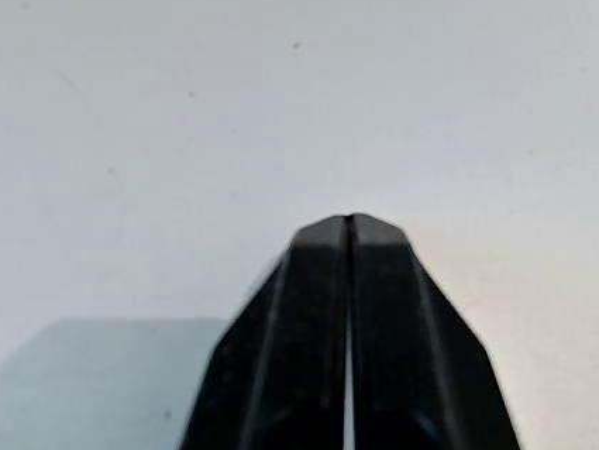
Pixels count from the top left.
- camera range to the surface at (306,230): 8.8 cm
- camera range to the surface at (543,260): 9.6 cm
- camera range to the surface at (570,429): 8.2 cm
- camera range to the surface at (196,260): 10.8 cm
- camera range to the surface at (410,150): 11.0 cm
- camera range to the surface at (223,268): 10.6 cm
